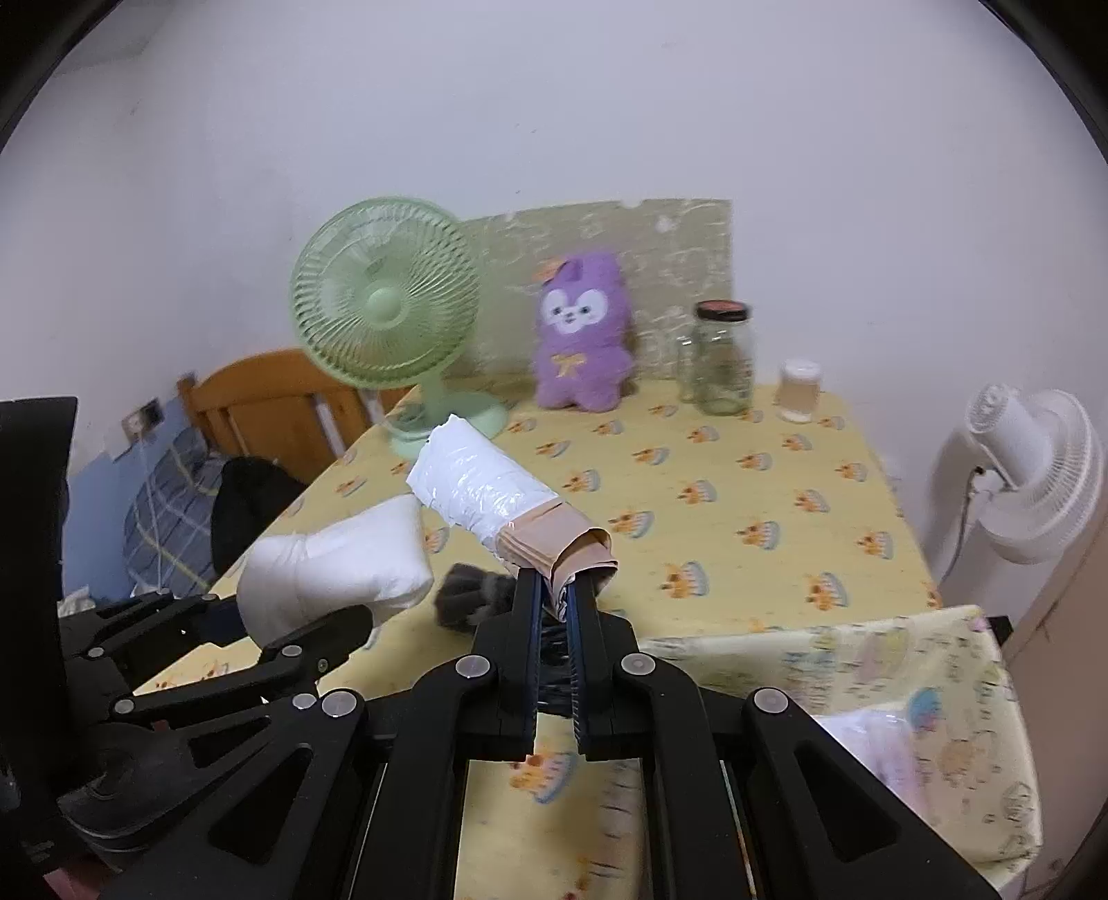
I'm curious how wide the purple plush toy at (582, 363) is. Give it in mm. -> Just about 116 millimetres.
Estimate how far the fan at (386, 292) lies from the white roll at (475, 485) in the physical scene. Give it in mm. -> Just about 322 millimetres.
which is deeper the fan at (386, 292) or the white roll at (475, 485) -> I'd go with the fan.
